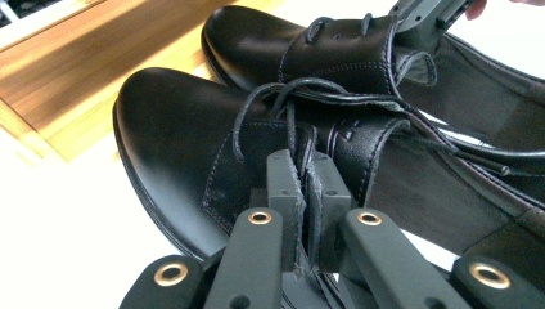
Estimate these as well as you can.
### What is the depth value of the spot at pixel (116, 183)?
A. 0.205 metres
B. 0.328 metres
A. 0.205 metres

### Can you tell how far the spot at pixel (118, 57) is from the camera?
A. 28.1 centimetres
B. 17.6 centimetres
A. 28.1 centimetres

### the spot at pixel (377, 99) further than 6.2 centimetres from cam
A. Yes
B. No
A. Yes

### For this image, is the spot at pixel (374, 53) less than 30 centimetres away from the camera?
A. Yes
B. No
A. Yes

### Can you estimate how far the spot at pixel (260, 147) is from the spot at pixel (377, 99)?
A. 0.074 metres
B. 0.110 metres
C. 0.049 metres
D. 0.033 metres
C. 0.049 metres

